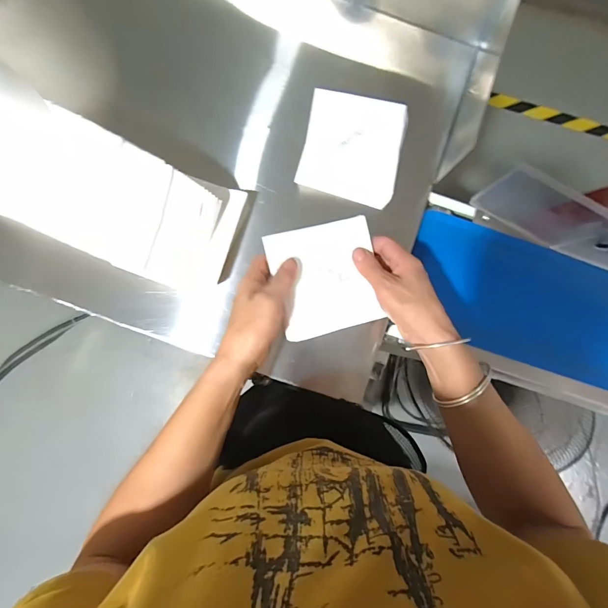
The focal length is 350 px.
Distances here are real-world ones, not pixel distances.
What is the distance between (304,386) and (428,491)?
0.692ft

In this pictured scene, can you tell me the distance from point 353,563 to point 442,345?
20.3cm

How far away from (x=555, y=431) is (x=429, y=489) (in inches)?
32.00

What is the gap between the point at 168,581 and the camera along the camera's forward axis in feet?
0.614

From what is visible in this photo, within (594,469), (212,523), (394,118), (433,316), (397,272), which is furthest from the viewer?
(594,469)

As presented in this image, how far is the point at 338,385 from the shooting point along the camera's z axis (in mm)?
443

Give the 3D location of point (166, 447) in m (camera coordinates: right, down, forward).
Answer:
(-0.125, 0.130, 0.319)

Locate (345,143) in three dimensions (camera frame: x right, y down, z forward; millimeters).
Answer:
(51, -199, 436)

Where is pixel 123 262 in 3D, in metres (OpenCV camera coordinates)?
(-0.178, -0.041, 0.348)

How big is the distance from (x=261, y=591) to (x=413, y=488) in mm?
120

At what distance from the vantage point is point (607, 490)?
4.292ft

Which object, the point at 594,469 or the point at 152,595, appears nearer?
the point at 152,595

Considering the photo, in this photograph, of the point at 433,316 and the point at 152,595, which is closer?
the point at 152,595

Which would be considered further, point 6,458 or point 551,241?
point 6,458

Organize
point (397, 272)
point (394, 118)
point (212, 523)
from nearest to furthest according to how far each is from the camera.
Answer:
point (212, 523) → point (397, 272) → point (394, 118)

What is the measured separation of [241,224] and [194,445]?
0.252 m

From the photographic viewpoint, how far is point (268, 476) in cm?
26.0

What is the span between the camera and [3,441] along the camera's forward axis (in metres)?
1.325

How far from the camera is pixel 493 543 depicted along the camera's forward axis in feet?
0.676

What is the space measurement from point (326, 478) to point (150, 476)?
16.5cm

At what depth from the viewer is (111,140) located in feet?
1.107

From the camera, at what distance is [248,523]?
0.717 feet

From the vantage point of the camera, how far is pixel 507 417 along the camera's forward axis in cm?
33.5
